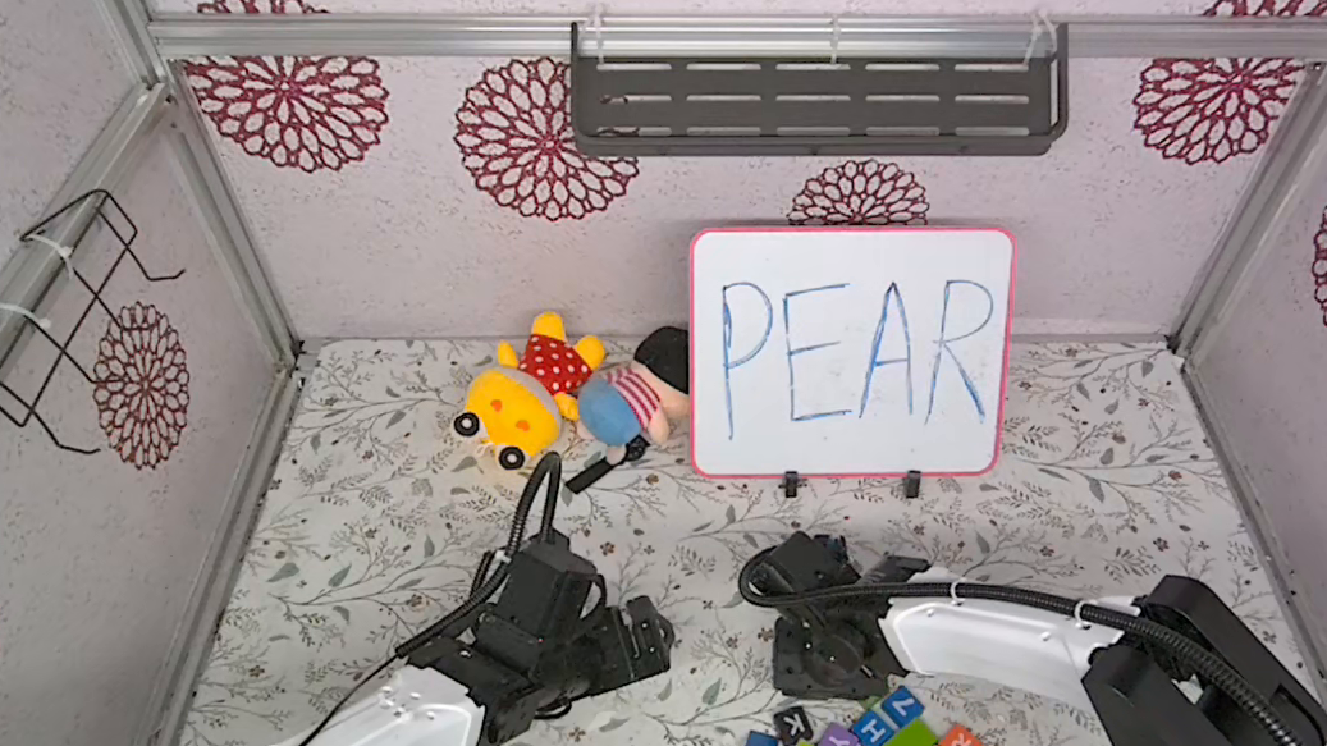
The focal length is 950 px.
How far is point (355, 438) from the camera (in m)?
1.143
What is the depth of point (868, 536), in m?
1.051
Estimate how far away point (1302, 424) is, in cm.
106.4
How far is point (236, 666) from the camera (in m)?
0.953
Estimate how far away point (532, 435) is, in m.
1.074
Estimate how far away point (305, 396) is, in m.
1.202
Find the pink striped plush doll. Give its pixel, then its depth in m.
(646, 396), 1.088 m
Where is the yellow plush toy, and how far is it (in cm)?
(516, 407), 107.6 cm
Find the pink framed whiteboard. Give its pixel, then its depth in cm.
(814, 351), 103.4 cm
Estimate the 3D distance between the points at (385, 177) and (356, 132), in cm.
5.9
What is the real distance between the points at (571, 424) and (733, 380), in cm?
21.6
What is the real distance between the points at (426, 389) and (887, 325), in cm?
57.1
